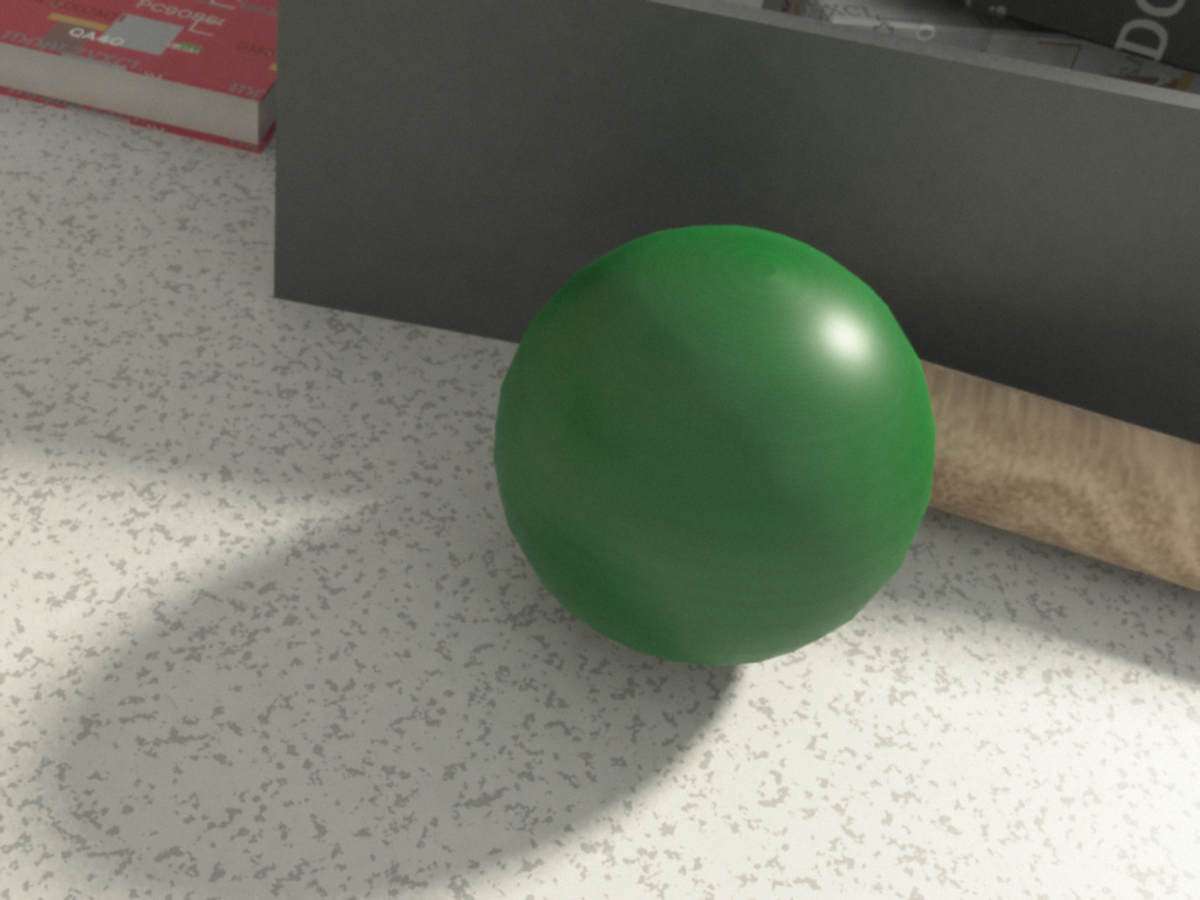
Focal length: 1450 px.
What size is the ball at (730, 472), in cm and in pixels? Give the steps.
Real span ~ 6.3 cm
Endpoints: (602, 256), (826, 634)
Apparent span = sqrt((826 - 602)**2 + (634 - 256)**2) = 439 px
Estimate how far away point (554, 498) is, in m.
0.20
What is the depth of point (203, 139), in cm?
32.0
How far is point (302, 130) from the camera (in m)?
0.26
